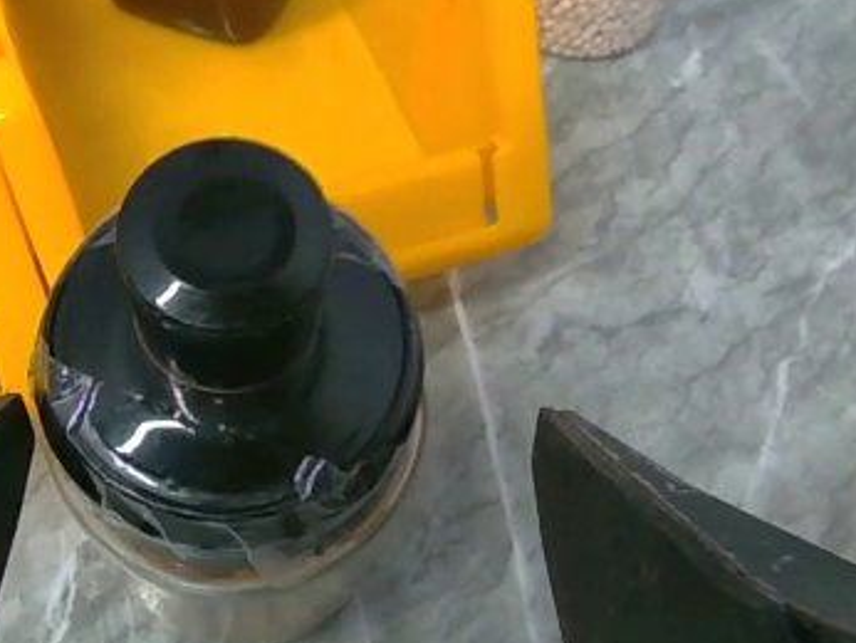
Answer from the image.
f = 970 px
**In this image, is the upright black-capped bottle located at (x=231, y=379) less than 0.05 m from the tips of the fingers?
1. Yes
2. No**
1. Yes

